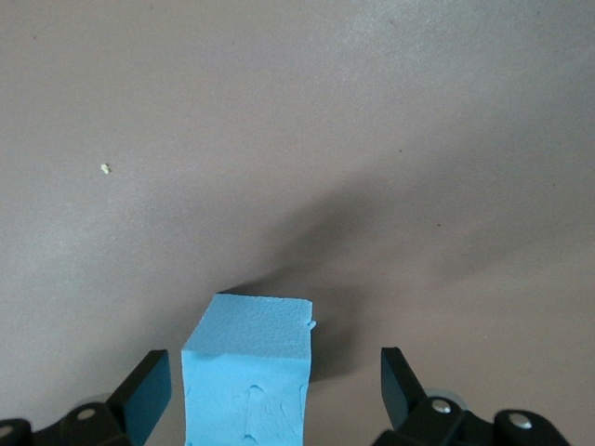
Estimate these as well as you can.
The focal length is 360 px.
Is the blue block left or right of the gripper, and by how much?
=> left 1.2 cm
